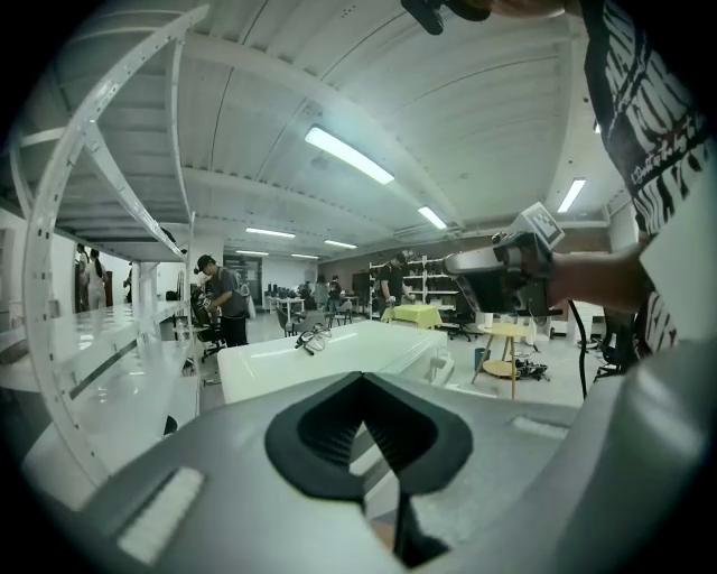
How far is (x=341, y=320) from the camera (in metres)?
4.209

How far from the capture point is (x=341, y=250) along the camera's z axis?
5270 mm

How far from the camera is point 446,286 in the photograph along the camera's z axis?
13.149ft

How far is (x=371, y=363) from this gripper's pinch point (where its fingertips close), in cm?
14.1

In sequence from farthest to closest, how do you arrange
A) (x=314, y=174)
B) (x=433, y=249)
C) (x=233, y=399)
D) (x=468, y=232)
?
1. (x=433, y=249)
2. (x=468, y=232)
3. (x=314, y=174)
4. (x=233, y=399)

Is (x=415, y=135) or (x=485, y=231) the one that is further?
(x=485, y=231)

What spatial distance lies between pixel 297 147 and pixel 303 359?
2.478 meters

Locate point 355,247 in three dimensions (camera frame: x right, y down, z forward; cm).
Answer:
(-11.7, -129.3, 519.4)

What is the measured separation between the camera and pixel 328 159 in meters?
1.975

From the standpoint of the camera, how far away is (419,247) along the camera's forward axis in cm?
484.0

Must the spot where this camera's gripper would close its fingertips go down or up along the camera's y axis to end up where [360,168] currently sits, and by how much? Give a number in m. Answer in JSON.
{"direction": "up", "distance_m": 1.437}

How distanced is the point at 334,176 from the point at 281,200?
112.7 cm

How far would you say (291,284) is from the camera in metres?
4.947

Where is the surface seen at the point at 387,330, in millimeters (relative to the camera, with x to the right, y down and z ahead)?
(71, 108, 422)

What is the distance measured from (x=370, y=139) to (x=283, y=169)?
1.354 m

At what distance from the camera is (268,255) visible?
4.659 meters

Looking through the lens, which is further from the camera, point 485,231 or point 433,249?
point 433,249

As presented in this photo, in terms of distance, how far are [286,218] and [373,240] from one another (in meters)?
2.673

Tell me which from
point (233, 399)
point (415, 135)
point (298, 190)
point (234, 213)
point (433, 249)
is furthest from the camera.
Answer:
point (433, 249)

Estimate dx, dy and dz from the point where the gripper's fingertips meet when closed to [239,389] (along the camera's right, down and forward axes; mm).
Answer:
(-144, 61, 40)

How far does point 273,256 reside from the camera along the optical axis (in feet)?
15.526

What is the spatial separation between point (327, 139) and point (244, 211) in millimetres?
3072

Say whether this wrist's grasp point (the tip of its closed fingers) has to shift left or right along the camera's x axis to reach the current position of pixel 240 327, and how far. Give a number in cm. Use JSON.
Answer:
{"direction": "left", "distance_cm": 162.8}

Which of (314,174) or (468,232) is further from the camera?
(468,232)

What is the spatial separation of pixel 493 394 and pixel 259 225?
19.132ft

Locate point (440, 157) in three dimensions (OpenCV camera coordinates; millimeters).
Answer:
(1108, -1785, 1823)

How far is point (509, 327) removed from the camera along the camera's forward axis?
4.549 feet
